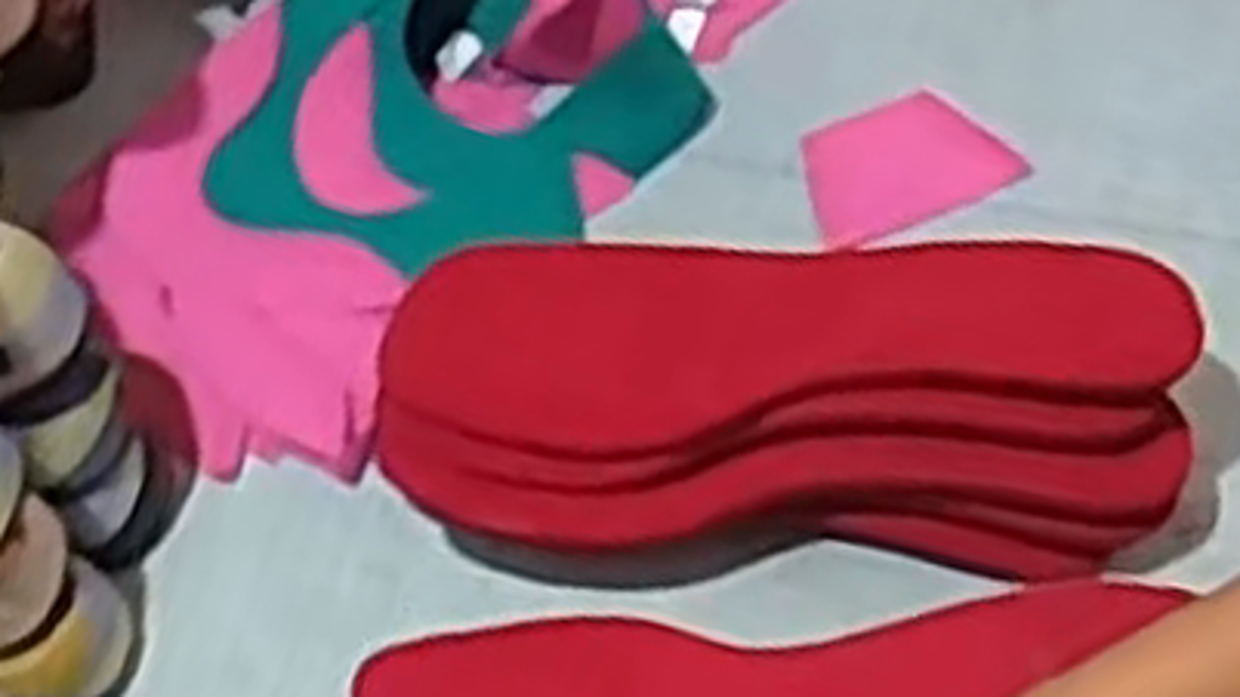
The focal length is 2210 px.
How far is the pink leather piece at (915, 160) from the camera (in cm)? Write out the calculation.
Opposite edges: (817, 238), (1024, 155)
Actual span: about 8.2 cm
Span in pixels = sqrt((1024 - 817)^2 + (238 - 155)^2) = 223 px
Distance from the camera = focal length * actual span / span in pixels = 2210 * 8.2 / 223 = 81.3 cm
